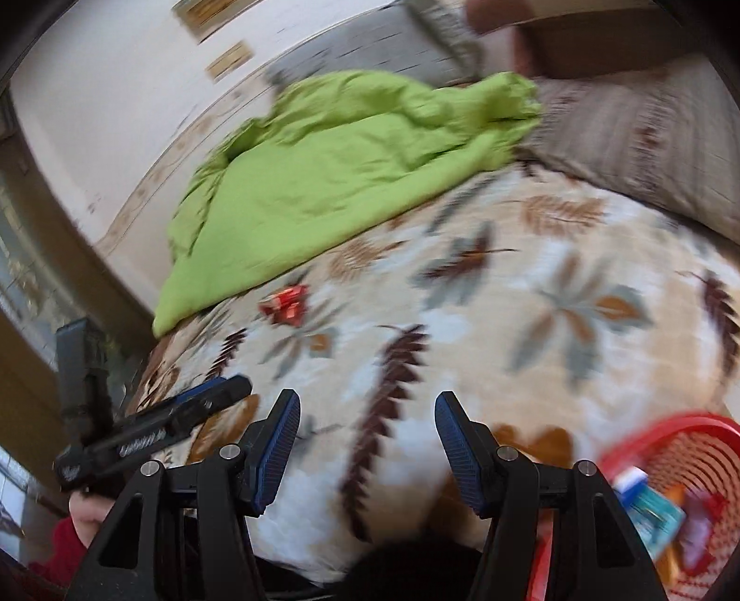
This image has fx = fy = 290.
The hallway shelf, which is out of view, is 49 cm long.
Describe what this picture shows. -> A black gripper is held over a bed with a leaf-patterned sheet, a bright green cover, pillows and a small shiny red item, with a basket of items at the lower right and a second gripper on the left.
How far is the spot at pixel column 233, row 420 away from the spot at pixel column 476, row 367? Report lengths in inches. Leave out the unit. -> 13
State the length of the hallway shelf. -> The hallway shelf is 49 cm long.
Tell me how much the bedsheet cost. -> Can't tell from the photo.
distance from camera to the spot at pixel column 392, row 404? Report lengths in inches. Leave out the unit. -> 10
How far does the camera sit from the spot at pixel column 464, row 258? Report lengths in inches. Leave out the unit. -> 15
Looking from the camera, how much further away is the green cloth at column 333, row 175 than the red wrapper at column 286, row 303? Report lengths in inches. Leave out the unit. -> 8
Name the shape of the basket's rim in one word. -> Round
